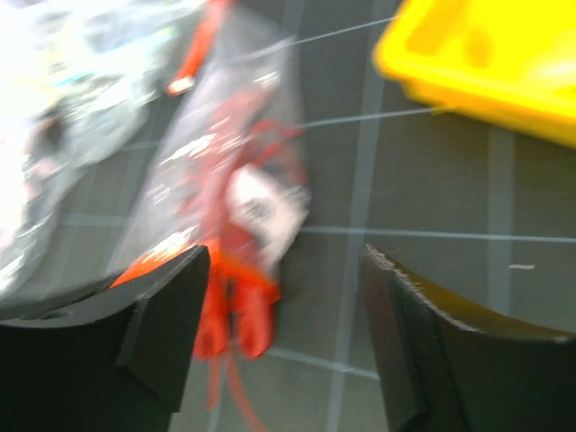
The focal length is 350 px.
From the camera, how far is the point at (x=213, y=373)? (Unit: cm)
31.8
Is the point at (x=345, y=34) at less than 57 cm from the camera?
Yes
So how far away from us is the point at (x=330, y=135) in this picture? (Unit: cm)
33.4
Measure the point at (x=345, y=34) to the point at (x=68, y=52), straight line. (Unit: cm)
55.3
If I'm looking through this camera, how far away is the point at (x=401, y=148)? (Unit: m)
0.297
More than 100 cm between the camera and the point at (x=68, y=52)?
No
